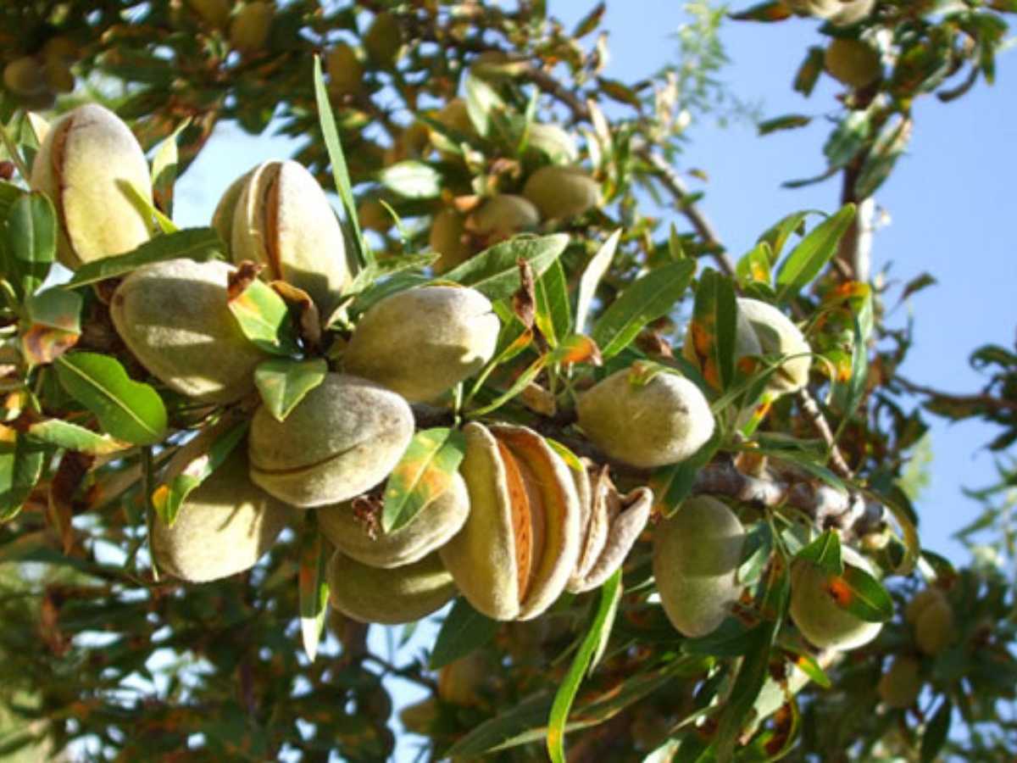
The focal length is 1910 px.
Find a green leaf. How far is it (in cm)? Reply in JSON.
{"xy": [339, 162], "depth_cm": 40.9}
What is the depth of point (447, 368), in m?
0.381
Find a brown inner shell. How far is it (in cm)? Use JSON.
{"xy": [519, 518], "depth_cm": 38.4}
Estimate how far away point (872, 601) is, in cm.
46.1
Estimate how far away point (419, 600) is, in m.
0.411
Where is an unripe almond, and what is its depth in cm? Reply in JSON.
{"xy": [514, 524], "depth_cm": 38.3}
